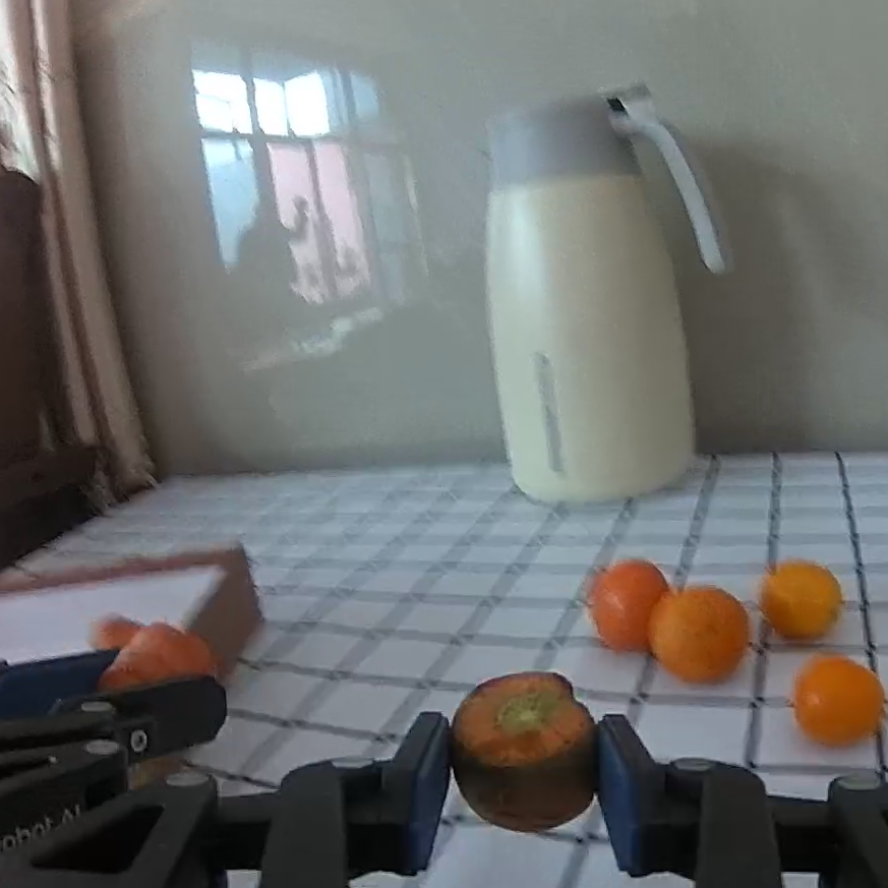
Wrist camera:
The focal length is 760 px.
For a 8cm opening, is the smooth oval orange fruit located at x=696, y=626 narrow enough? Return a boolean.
True
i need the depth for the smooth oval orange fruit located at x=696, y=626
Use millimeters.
285mm.
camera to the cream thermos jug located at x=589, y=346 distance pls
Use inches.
18.3in.
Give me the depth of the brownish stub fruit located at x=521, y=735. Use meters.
0.127m.
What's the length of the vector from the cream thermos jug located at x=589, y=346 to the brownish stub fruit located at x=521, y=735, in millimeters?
377mm.
